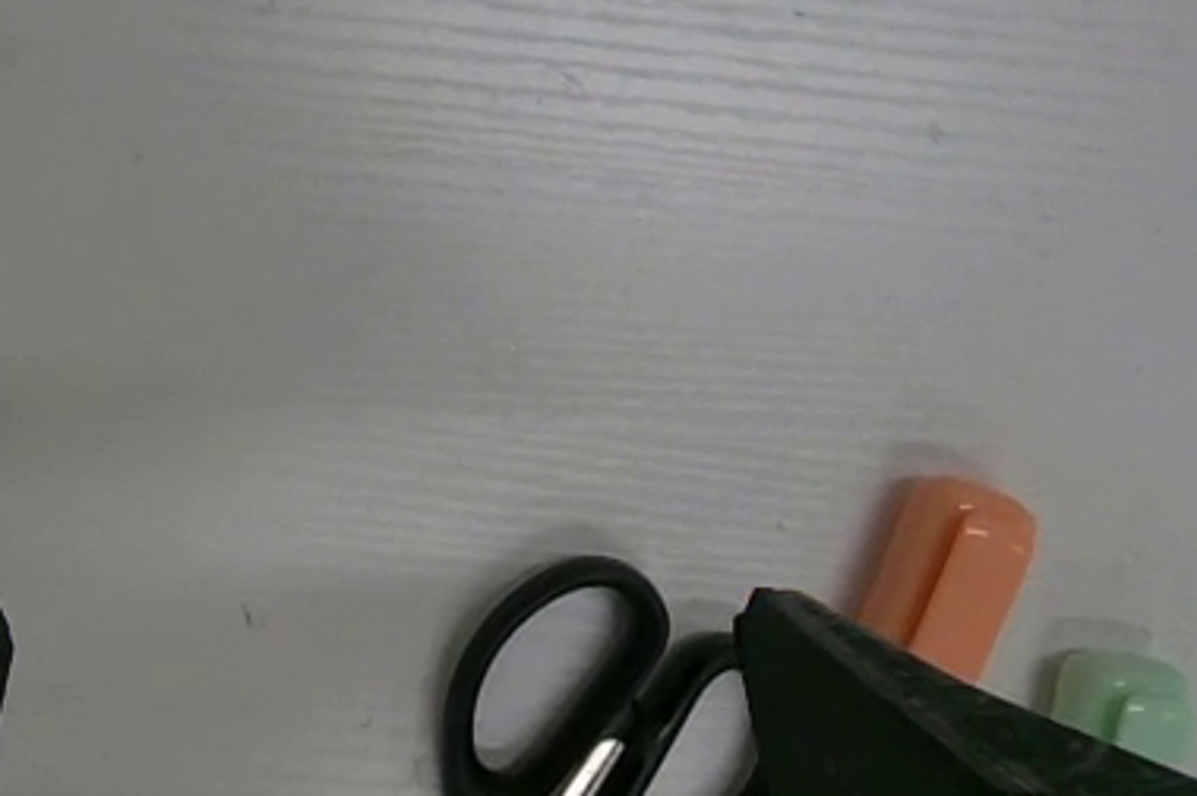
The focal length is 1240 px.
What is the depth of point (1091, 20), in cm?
21.6
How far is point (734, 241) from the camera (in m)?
0.214
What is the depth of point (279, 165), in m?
0.202
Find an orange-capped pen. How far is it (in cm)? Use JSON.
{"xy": [961, 541], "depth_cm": 21.5}
